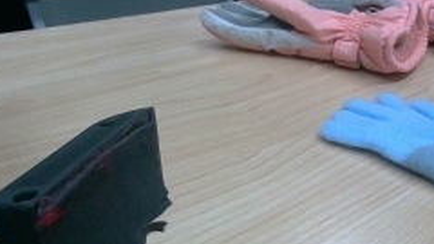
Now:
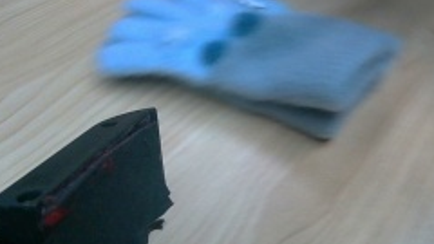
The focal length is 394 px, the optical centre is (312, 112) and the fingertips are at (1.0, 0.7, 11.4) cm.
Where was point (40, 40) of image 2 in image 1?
[284, 117]
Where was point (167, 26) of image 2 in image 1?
[379, 115]
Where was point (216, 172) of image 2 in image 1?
[418, 229]
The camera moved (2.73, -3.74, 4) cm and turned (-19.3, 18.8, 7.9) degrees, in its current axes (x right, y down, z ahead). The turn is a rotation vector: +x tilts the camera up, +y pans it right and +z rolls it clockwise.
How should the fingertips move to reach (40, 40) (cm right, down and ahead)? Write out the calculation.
Match in image 1: (284, 117)
Lens distortion: small
Corrected for the turn = (284, 117) rotated by (19.3, -18.8, -7.9) degrees = (130, -12)
Parallax in x = 130 - 40 = 90 px
Pixels from centre = 130 - 312 = -182 px
Depth = (focal length * move right - pixels from centre * move ahead) / parallax = (394 * 2.73 - (-182) * 4) / 90 = (1075.62 - (-728)) / 90 = 1803.62 / 90 = 20.0 cm
Right of the camera = (x - centre x) * depth / focal length = (40 - 312) * 20.0 / 394 = -13.8 cm
Down from the camera = (y - centre y) * depth / focal length = (40 - 112) * 20.0 / 394 = -3.7 cm
From the fingertips = (right, down, depth) - fingertips = (-13.8, -3.7, 20.0) - (1.0, 0.7, 11.4) = (-14.8, -4.4, 8.6) cm
If I closed now, would that point be between the fingertips? no
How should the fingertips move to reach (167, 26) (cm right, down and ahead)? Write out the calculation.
Match in image 1: (379, 115)
Lens distortion: small
Corrected for the turn = (379, 115) rotated by (19.3, -18.8, -7.9) degrees = (238, -24)
Parallax in x = 238 - 167 = 71 px
Pixels from centre = 238 - 312 = -74 px
Depth = (focal length * move right - pixels from centre * move ahead) / parallax = (394 * 2.73 - (-74) * 4) / 71 = (1075.62 - (-296)) / 71 = 1371.62 / 71 = 19.3 cm
Right of the camera = (x - centre x) * depth / focal length = (167 - 312) * 19.3 / 394 = -7.1 cm
Down from the camera = (y - centre y) * depth / focal length = (26 - 112) * 19.3 / 394 = -4.2 cm
From the fingertips = (right, down, depth) - fingertips = (-7.1, -4.2, 19.3) - (1.0, 0.7, 11.4) = (-8.1, -4.9, 7.9) cm
If I closed now, would that point be between the fingertips? no
